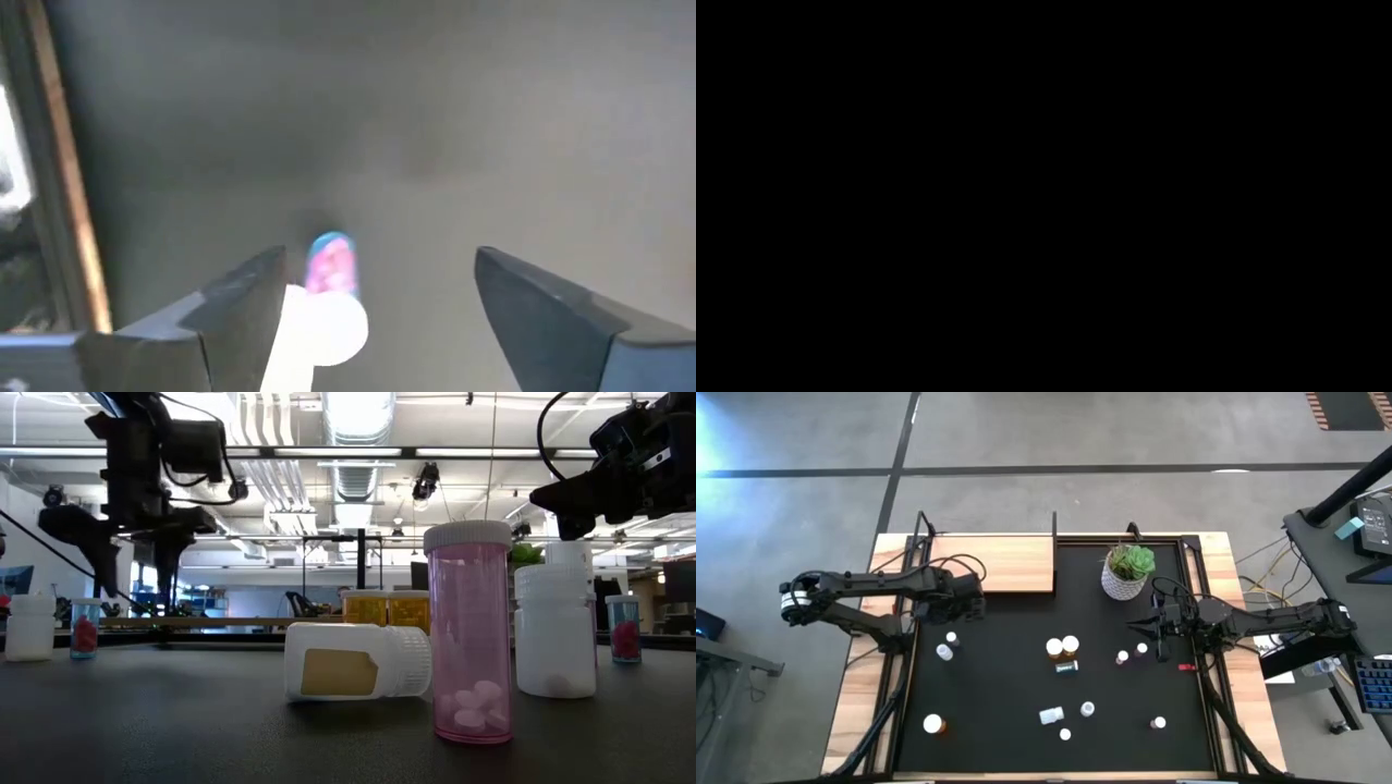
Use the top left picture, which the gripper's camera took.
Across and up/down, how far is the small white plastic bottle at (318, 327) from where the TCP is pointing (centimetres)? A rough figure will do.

2 to the left, 3 down

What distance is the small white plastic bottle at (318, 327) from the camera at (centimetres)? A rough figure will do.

13

